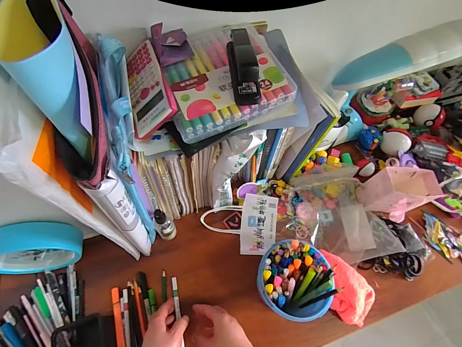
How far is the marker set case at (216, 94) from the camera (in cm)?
40.1
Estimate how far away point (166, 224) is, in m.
0.509
